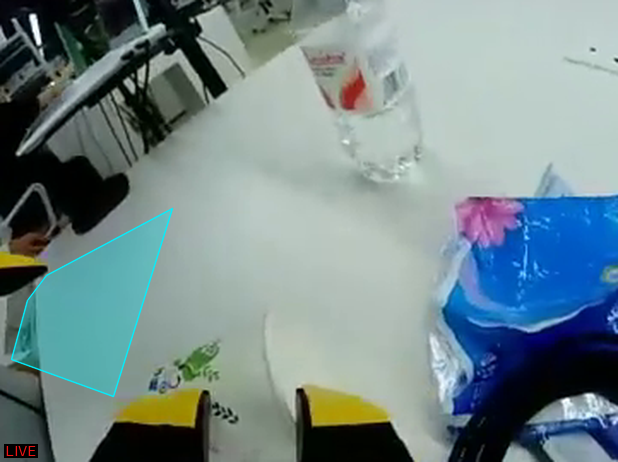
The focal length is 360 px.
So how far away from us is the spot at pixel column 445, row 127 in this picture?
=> 27.7 cm.
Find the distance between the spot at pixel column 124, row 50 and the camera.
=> 41.1 cm.
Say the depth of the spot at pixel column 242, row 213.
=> 30.2 cm.
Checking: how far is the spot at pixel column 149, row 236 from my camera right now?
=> 33.5 cm.
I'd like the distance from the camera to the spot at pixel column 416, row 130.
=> 23.5 cm.
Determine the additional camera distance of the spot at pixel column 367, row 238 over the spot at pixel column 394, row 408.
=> 7.9 cm.
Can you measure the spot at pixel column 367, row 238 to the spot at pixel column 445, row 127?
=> 12.7 cm.
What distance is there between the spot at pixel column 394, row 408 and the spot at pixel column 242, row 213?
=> 20.4 cm.
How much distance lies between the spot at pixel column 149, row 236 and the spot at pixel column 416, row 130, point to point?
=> 26.5 cm.
